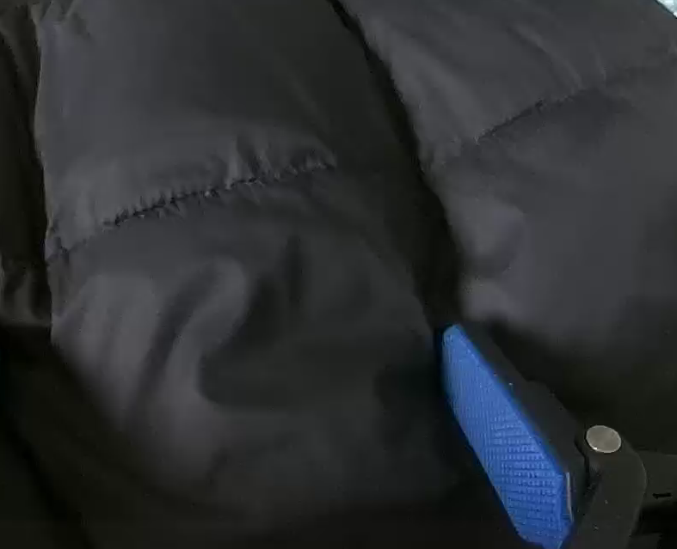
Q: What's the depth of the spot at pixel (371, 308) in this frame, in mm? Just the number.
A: 125
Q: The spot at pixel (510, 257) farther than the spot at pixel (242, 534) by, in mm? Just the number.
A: 43
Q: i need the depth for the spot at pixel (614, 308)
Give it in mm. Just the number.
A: 138
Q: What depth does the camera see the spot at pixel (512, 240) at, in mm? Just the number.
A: 145
